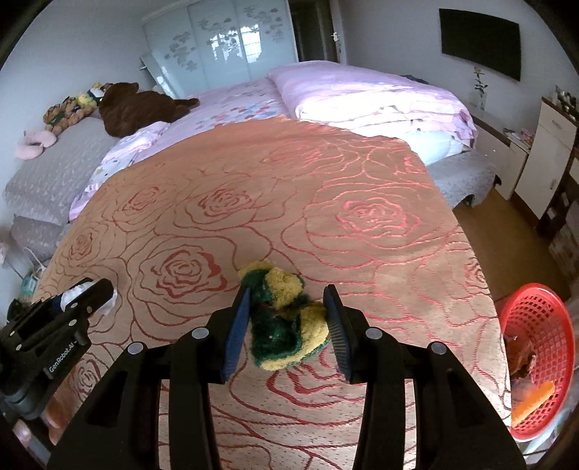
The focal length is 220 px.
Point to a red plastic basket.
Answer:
[542,315]

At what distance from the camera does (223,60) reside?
8.324ft

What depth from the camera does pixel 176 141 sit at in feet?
2.823

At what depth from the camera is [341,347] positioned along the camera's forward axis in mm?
78

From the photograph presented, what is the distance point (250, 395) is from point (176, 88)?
399.3cm

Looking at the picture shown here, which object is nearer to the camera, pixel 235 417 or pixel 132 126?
pixel 235 417

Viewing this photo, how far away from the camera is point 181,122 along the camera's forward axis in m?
1.130

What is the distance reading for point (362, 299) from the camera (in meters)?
0.148

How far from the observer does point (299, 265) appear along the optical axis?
0.572 feet

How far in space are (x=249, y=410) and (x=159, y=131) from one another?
140.4 centimetres

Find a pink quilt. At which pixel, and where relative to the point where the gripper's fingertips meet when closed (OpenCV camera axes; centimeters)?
(369,97), offset (27.8, -52.0, 48.5)

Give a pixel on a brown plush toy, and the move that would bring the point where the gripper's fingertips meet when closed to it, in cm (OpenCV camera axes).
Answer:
(138, 106), offset (-102.8, -94.3, 93.7)

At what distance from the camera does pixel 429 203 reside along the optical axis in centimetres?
20.1

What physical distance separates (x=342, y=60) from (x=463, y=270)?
4.508 m

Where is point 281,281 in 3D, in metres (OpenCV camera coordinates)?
(-0.003, 0.022, 0.112)

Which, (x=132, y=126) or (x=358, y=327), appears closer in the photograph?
(x=358, y=327)

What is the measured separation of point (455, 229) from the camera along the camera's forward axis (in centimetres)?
17.3

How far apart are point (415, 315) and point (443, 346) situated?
0.079m

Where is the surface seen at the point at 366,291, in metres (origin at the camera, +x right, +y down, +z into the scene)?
(0.057, 0.038, 0.152)

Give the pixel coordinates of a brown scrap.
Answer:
(521, 355)

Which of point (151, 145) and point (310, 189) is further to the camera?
point (151, 145)
